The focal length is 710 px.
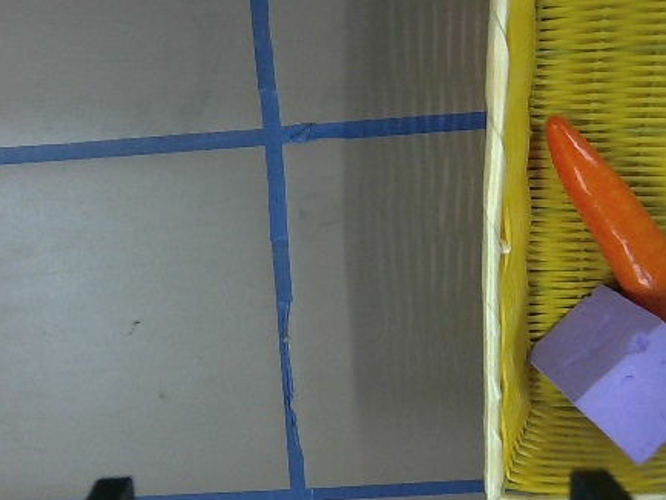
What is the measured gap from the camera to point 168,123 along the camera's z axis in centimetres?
40.0

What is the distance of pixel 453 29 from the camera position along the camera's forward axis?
0.39m

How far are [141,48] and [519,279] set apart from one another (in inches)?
9.65

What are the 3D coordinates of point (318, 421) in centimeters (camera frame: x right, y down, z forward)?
(-1.0, 10.9, 45.8)

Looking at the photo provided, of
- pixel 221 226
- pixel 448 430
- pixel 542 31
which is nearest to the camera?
pixel 542 31

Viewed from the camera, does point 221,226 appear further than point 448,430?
No

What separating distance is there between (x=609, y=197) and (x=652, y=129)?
0.05 metres

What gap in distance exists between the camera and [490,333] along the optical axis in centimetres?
36.5

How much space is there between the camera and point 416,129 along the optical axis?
0.41 meters

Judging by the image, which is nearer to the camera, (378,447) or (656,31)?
(656,31)

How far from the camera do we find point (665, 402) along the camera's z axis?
38.2 centimetres

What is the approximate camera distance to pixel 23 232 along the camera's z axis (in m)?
0.42

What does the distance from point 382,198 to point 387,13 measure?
0.10 meters

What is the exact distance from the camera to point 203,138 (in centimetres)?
40.3

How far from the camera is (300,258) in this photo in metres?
0.43

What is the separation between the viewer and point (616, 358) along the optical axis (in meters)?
0.38

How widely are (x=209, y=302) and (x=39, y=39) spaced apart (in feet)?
0.59

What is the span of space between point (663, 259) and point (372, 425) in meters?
0.20

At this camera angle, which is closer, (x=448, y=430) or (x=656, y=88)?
(x=656, y=88)

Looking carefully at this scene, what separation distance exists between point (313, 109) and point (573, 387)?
20.5 centimetres

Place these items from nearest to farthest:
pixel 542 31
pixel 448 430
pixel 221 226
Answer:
pixel 542 31 → pixel 221 226 → pixel 448 430

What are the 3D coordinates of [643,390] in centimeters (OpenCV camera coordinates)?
(16.0, 7.2, 37.9)

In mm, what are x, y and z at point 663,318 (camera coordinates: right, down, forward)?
(180, 37, 400)
